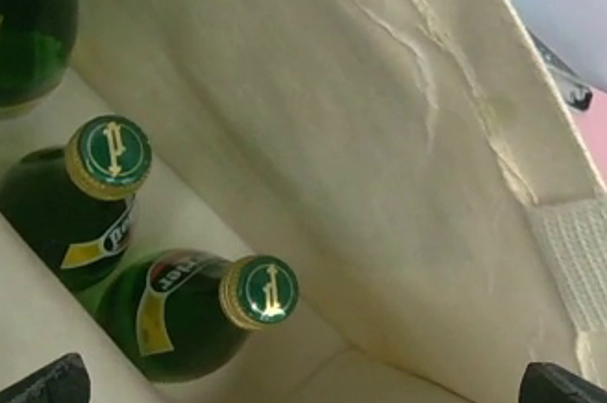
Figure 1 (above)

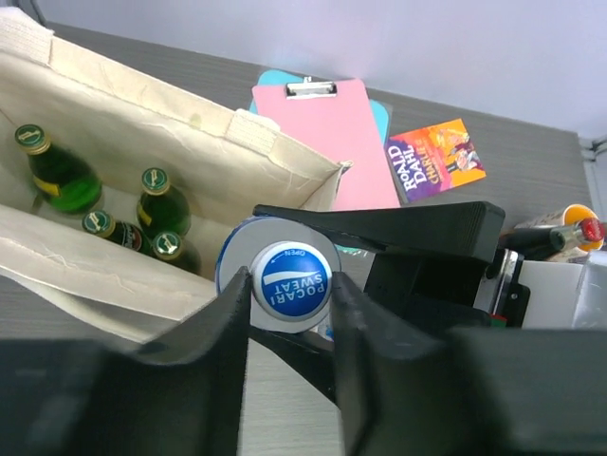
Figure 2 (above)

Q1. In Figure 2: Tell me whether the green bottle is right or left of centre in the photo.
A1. Left.

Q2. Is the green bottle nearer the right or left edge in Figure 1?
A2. Left.

